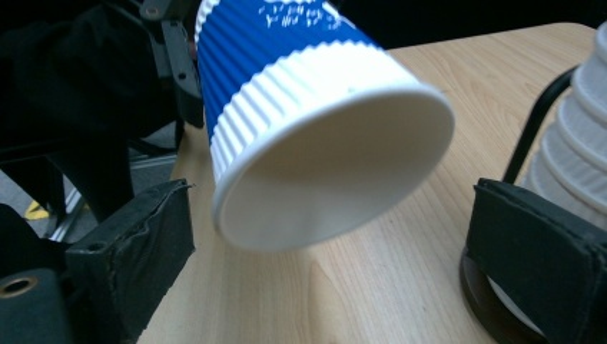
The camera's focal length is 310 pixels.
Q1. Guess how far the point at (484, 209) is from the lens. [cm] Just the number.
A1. 8.1

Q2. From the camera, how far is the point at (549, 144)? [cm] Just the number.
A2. 13.2

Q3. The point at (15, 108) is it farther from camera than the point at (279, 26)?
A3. yes

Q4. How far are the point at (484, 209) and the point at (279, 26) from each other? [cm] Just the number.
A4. 7.2

